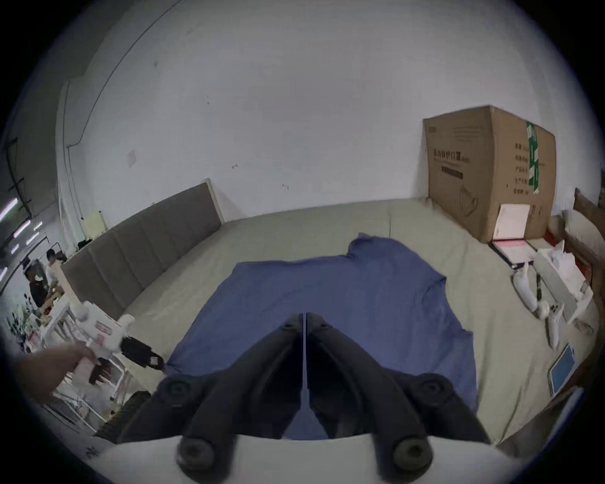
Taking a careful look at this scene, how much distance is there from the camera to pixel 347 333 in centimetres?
33.2

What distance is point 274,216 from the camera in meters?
1.152

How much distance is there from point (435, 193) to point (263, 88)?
1.230 m

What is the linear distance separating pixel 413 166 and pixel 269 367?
3.926 ft

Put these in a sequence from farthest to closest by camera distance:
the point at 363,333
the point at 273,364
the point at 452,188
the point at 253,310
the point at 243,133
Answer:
the point at 243,133
the point at 452,188
the point at 253,310
the point at 363,333
the point at 273,364

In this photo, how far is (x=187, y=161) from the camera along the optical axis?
118.9 cm

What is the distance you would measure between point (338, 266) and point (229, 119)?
117.9 centimetres

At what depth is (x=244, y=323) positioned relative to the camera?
0.410 metres

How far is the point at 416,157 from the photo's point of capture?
0.860m

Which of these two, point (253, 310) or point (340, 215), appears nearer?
point (253, 310)

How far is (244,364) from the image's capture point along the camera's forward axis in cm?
6.1

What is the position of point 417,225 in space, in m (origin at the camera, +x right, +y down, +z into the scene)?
(0.493, -0.073, 0.660)

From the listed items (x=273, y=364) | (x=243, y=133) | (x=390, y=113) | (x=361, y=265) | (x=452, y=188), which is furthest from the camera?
(x=243, y=133)

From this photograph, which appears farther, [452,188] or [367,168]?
[367,168]

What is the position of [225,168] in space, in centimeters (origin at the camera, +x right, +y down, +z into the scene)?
(-56.8, -54.0, 116.7)

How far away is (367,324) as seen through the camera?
338 millimetres

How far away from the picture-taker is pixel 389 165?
3.056ft

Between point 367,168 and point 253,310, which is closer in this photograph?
point 253,310

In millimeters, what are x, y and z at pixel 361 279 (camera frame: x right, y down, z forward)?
(162, 103, 466)

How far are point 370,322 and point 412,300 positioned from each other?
122mm

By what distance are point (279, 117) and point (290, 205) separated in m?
0.593

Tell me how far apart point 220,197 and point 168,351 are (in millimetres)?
1190

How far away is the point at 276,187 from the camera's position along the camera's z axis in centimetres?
116.4
